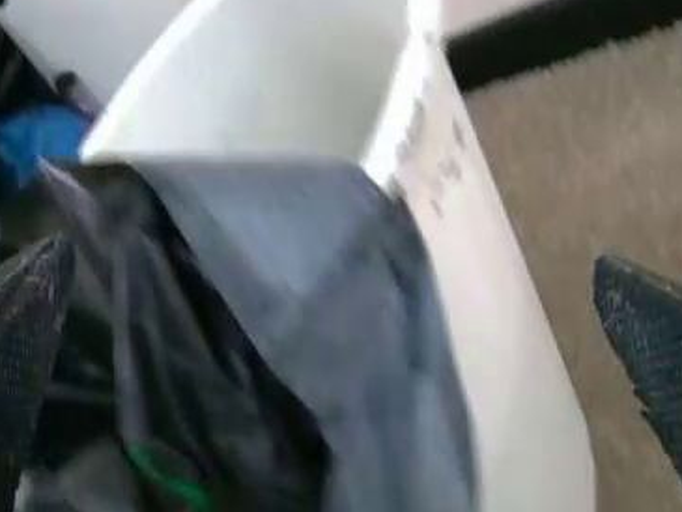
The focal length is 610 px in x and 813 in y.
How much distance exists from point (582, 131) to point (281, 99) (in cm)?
27.3

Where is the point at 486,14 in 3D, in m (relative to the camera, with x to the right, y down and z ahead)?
(0.132, -0.167, 0.584)

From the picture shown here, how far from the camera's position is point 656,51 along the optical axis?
0.522 metres

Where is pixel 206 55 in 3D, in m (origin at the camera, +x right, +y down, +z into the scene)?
(-0.085, -0.094, 0.371)

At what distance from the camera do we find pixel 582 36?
1.826 feet

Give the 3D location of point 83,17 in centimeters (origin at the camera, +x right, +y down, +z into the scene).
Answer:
(-33.3, -23.1, 74.2)

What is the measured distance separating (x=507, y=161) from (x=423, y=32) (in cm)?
37.0

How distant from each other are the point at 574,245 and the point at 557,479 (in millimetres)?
195

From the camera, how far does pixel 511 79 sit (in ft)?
1.979

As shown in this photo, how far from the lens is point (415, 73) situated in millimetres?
196

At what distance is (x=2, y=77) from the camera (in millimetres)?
812

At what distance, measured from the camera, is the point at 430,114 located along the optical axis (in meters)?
0.201

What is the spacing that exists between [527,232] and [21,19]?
68.7 cm

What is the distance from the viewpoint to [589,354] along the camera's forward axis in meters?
0.432

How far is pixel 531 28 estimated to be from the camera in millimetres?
569

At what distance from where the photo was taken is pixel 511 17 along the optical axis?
22.58 inches
